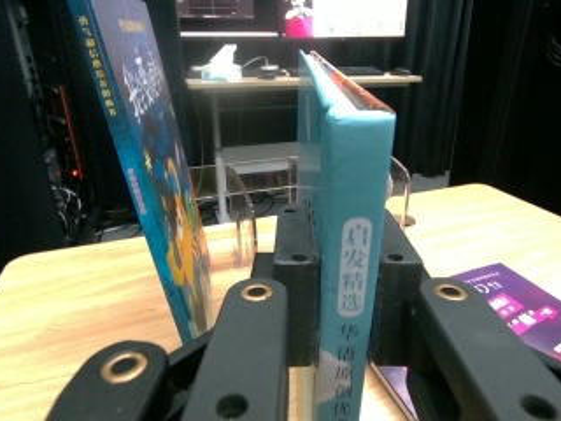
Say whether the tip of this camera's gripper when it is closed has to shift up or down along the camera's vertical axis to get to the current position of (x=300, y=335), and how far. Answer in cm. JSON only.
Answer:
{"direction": "down", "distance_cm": 1.9}

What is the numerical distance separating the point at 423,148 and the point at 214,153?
1488 millimetres

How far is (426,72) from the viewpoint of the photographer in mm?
2340

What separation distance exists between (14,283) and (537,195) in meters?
1.647

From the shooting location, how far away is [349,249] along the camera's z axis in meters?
0.071

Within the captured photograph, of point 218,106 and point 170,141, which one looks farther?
point 218,106

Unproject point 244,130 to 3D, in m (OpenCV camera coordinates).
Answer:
(-0.189, -0.423, 2.033)

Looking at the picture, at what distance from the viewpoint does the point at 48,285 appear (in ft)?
1.497

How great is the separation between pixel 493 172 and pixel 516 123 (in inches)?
7.92

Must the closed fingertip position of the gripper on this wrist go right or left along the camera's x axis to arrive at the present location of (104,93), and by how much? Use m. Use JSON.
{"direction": "left", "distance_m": 0.104}

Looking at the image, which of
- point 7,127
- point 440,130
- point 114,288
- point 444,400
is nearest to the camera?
point 444,400

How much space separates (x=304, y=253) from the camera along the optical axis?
83 mm

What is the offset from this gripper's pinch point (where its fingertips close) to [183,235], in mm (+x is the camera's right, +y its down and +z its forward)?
(-93, 13, 203)

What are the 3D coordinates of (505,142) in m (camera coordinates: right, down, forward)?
(0.877, -0.263, 1.443)

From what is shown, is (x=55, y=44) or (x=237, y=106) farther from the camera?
(x=237, y=106)

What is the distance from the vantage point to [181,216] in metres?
0.328

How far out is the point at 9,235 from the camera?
4.529ft

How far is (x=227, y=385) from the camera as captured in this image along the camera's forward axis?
0.166ft

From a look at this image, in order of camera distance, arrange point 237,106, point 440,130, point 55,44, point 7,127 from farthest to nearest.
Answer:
point 440,130
point 237,106
point 55,44
point 7,127

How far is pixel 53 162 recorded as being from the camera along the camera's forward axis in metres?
1.694

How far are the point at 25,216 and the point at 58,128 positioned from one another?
0.561 meters

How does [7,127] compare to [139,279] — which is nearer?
[139,279]

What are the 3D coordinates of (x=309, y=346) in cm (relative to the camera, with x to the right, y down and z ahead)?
(0.6, 3.0, 8.3)

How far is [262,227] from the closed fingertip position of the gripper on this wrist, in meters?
0.465

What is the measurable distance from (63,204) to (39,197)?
0.253 meters

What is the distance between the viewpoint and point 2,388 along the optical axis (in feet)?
1.064

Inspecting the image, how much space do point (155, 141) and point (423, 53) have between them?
7.905ft
